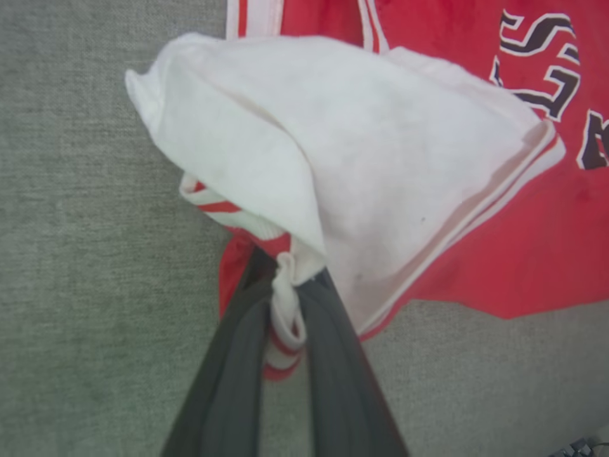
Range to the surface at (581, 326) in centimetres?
18.3cm from the camera.

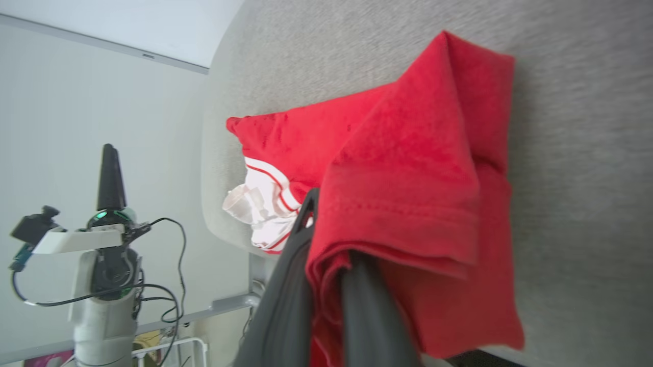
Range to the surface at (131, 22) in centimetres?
79.3cm from the camera.

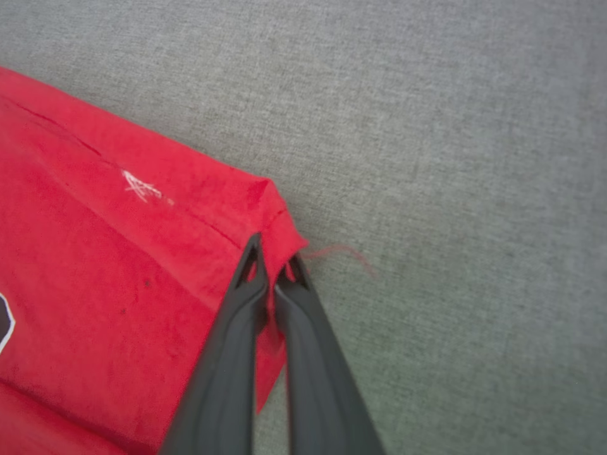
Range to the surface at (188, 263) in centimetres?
14.0cm from the camera.

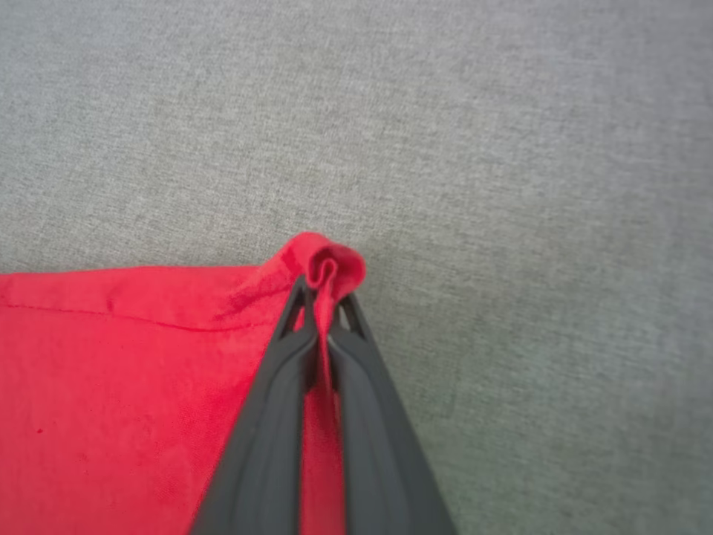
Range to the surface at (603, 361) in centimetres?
13.7cm from the camera.

